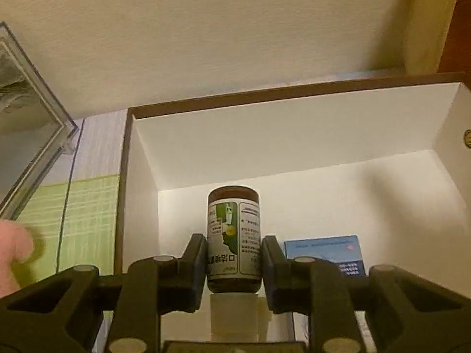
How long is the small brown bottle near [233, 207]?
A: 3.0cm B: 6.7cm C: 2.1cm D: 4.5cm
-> D: 4.5cm
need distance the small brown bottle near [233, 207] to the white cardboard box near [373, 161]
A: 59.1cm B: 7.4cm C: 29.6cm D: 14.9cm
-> C: 29.6cm
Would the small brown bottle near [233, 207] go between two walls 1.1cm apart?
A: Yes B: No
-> B: No
